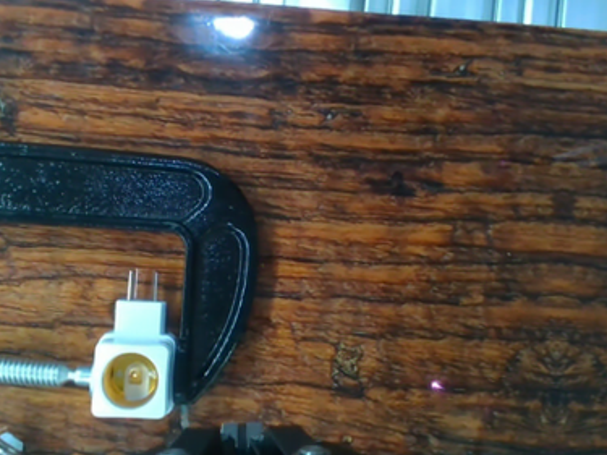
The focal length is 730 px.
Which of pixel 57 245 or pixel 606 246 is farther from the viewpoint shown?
pixel 606 246

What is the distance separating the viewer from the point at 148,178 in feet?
1.353

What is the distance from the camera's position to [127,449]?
1.366ft

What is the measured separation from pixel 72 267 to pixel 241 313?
103 millimetres

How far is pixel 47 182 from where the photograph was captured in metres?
0.407

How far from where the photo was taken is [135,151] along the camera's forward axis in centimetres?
42.5

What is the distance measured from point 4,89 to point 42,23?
0.149 ft

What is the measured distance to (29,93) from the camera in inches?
16.56

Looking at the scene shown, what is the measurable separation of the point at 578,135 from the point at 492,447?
7.58 inches

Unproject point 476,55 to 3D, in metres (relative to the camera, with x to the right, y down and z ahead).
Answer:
(0.103, -0.103, 0.449)

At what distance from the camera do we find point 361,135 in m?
0.439

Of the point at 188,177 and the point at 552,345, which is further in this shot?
the point at 552,345

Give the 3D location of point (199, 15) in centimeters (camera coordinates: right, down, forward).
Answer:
(-6.2, -12.6, 43.3)

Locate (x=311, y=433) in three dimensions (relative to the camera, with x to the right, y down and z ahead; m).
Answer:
(0.005, 0.120, 0.427)

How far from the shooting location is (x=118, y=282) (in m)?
0.421

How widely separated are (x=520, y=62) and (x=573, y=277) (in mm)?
133

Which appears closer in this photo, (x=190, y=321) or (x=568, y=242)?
(x=190, y=321)

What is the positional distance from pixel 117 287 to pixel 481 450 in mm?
234

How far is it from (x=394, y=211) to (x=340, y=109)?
0.225 feet

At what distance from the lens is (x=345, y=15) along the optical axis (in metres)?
0.442

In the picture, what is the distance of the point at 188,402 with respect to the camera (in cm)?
40.2
